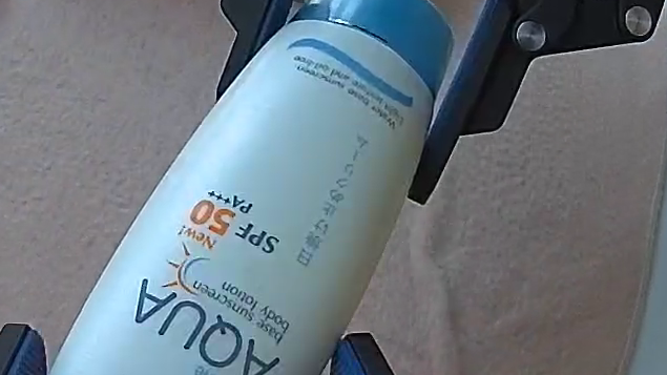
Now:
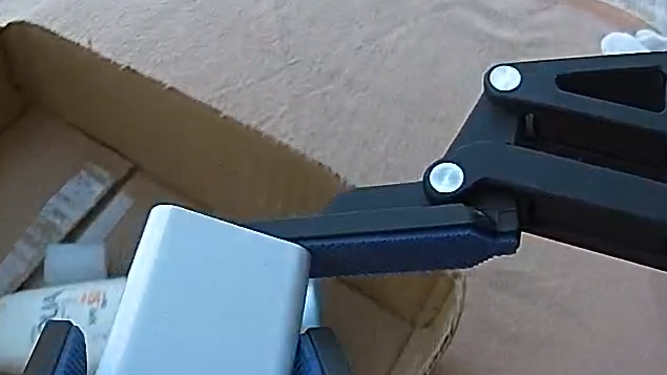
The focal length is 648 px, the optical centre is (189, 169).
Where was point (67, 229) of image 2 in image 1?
out of view
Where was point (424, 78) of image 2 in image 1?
out of view
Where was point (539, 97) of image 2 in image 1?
moved
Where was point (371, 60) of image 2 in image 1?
out of view
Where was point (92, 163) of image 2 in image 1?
out of view
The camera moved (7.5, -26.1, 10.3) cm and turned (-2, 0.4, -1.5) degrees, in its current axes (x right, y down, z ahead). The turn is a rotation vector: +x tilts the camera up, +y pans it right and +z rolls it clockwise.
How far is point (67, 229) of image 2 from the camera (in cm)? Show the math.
In image 1: out of view, so can't triangulate
Depth ≈ 31.5 cm
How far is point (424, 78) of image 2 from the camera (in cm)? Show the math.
In image 1: out of view, so can't triangulate
Depth ≈ 36.9 cm
